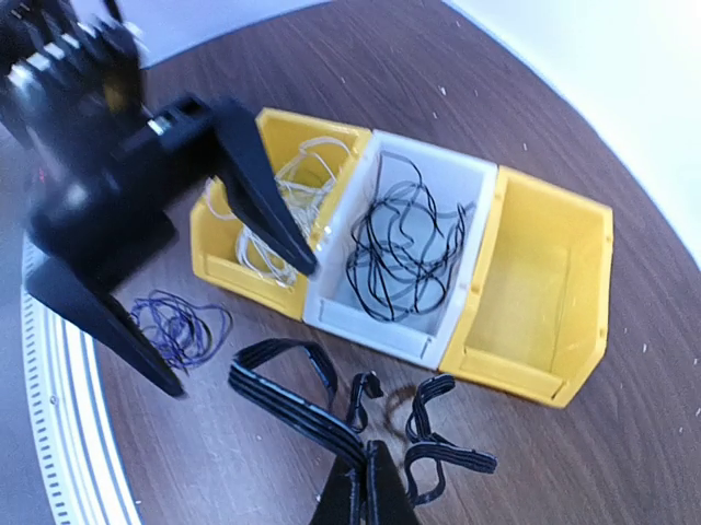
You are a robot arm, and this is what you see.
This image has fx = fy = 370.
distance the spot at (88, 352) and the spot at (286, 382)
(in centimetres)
About 23.8cm.
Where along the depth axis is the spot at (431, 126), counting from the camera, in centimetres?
It's roughly 44.1cm from the lens.
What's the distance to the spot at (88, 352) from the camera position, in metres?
Looks like 0.333m.
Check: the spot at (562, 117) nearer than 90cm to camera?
Yes.
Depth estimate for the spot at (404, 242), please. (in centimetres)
Depth: 37.1cm.
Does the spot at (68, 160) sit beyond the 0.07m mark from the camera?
Yes.
